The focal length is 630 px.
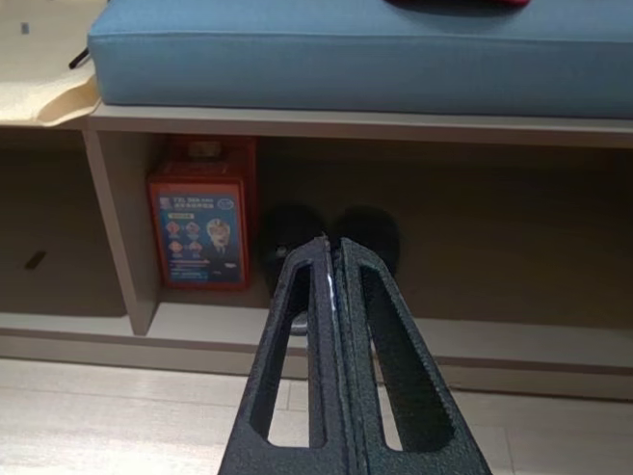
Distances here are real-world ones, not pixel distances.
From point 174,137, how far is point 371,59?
39.7 cm

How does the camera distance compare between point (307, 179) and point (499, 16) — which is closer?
point (499, 16)

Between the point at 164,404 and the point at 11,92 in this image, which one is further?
the point at 164,404

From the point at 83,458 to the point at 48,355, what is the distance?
0.630ft

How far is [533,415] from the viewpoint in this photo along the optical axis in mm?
891

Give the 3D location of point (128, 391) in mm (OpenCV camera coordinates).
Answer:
(-277, 226, 897)

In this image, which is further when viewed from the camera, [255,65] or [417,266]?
[417,266]

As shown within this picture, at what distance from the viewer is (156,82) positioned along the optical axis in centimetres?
66.7

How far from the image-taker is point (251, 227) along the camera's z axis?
3.112 ft

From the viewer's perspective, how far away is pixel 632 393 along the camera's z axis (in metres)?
0.898

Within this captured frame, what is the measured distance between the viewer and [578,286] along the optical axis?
99.0 cm

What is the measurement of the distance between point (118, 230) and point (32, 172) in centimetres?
52.7

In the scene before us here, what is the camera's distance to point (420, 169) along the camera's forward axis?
122.5cm

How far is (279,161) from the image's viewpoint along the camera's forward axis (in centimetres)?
123.5

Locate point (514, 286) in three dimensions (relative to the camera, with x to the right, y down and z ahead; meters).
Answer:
(0.304, 0.076, 0.989)

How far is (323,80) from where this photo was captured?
661 mm

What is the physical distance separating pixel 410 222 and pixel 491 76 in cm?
47.2
